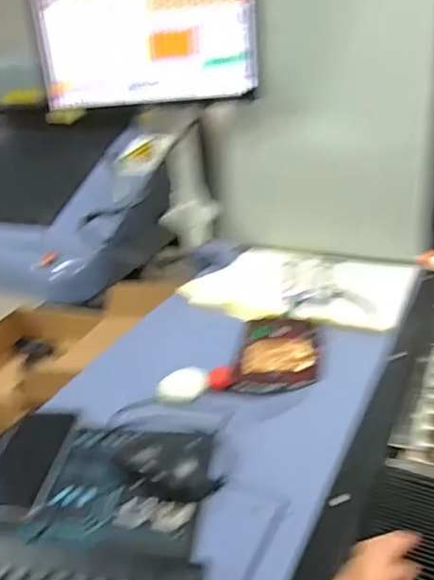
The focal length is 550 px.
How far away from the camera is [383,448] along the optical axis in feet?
1.904

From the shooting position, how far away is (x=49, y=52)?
3.235 ft

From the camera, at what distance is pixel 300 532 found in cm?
48.2

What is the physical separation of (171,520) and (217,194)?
2.476 ft

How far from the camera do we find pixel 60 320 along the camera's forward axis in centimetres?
145.5

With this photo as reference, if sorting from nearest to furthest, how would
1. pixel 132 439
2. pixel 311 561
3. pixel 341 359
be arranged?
pixel 311 561 → pixel 132 439 → pixel 341 359

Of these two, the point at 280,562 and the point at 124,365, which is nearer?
the point at 280,562

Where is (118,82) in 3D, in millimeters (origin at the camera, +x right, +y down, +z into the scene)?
(-170, -355, 966)

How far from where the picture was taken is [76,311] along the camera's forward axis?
1.466 m

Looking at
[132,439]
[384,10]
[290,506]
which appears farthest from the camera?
[384,10]

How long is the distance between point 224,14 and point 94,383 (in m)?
0.612

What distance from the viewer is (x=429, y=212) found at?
985mm

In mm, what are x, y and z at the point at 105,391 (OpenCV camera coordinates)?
(-141, 128, 687)

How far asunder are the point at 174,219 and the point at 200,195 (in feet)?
0.280

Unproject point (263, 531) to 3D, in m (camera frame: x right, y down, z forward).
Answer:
(0.042, 0.216, 0.485)

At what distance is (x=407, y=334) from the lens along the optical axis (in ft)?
2.872

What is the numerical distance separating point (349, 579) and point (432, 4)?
0.869m

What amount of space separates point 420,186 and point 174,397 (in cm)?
58.4

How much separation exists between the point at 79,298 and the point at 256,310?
91.7cm

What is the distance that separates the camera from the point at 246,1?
0.888 metres

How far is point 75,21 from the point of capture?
0.956 m

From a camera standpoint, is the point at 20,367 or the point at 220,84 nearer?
the point at 220,84

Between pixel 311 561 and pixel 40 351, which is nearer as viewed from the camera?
pixel 311 561
